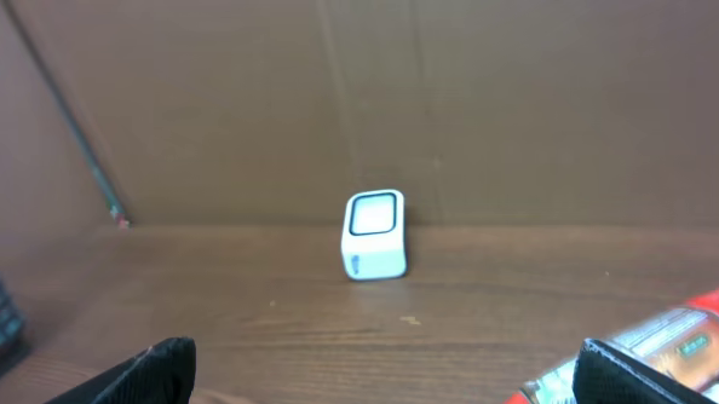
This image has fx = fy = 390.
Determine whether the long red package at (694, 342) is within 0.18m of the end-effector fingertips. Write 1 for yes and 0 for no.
0
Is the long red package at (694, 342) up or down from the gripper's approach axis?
down
